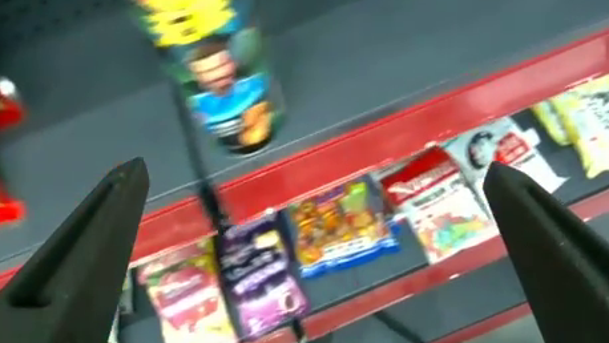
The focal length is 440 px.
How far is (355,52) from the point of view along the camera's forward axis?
1.316 feet

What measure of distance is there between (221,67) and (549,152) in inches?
27.39

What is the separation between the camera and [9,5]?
48.4 centimetres

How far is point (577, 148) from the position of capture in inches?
30.34

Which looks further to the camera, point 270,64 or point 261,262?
point 261,262

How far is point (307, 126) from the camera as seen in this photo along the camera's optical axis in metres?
0.36

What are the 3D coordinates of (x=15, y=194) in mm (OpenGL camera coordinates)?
(-260, -21, -380)

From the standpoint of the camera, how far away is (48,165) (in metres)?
0.39

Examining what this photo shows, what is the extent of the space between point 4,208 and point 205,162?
17.8 centimetres

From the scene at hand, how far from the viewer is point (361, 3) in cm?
44.0

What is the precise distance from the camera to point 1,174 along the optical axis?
39.8 cm

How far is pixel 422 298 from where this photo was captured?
105.6 cm

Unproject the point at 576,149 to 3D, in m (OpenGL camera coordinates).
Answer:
(0.468, 0.036, -0.775)

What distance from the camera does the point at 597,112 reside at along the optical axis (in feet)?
2.57

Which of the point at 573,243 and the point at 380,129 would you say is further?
the point at 380,129

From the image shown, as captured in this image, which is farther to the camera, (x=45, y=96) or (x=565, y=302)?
(x=45, y=96)

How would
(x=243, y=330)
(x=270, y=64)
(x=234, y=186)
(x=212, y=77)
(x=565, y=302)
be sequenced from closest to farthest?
(x=565, y=302) → (x=212, y=77) → (x=234, y=186) → (x=270, y=64) → (x=243, y=330)

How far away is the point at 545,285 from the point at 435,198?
2.129 ft

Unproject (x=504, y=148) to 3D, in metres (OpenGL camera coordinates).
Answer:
(0.335, 0.037, -0.751)

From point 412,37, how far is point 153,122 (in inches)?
9.69

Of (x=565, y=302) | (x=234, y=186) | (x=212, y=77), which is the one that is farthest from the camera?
(x=234, y=186)

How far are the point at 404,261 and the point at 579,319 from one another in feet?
2.11

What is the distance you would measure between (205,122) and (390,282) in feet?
1.58
